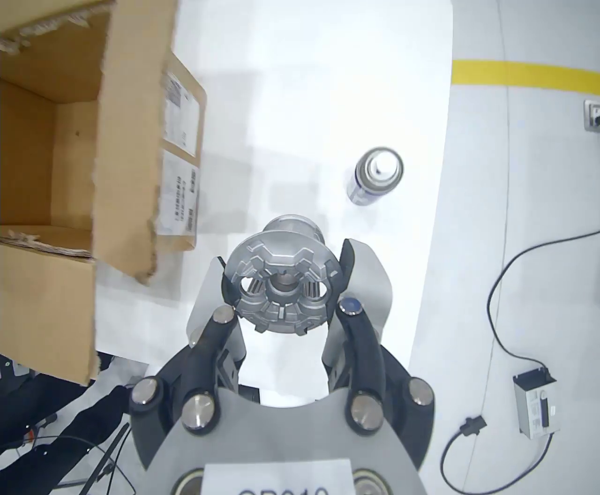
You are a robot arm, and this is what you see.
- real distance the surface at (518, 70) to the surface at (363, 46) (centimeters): 92.5
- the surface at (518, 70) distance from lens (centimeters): 72.6
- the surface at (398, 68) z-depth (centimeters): 28.6
